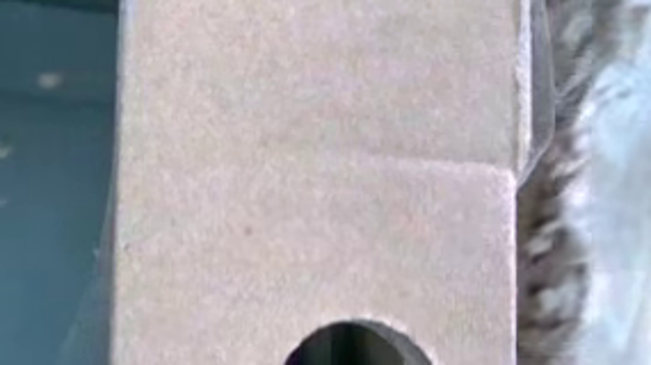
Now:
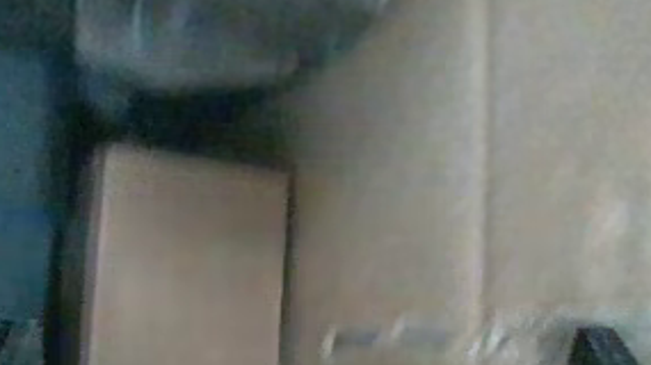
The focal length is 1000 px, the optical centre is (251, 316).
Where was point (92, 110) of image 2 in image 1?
hidden
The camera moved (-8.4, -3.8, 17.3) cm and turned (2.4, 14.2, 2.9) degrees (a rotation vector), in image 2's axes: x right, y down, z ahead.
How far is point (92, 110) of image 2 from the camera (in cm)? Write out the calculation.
In image 1: hidden, so can't triangulate
Depth: about 27.0 cm
